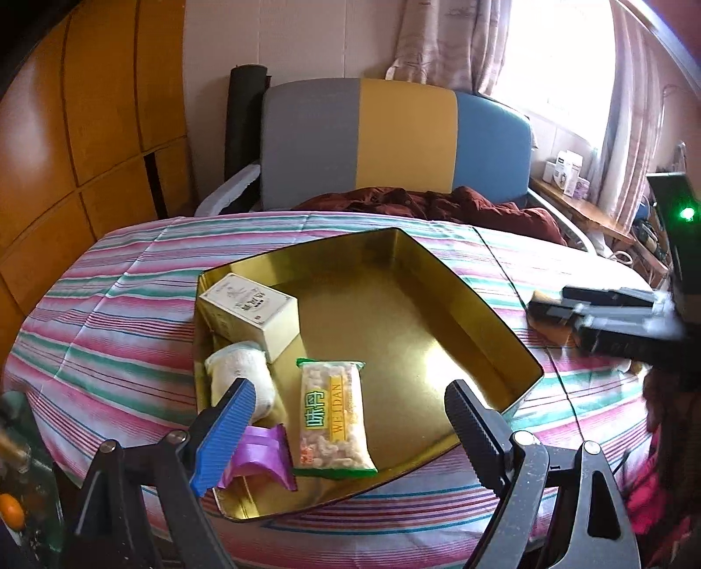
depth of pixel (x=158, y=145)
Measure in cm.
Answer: Roughly 81.1 cm.
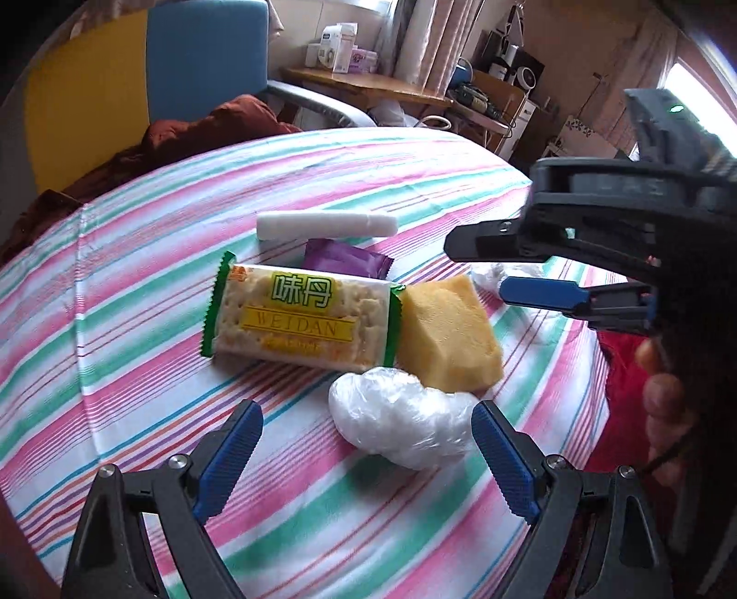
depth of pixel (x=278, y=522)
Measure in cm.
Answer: Roughly 10.6 cm.
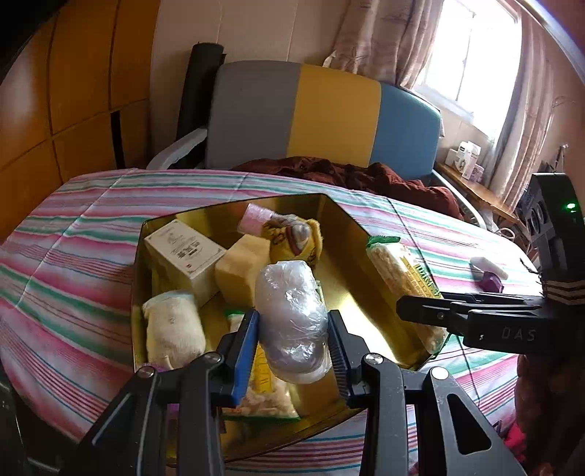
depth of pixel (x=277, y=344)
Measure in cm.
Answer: Roughly 11.0 cm.
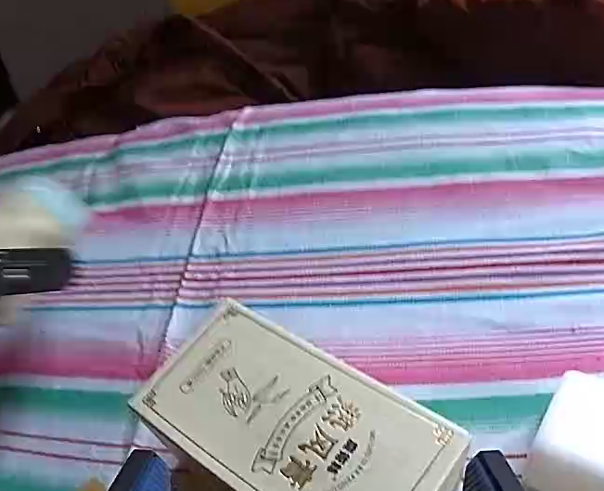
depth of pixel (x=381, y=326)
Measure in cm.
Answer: Roughly 23.7 cm.
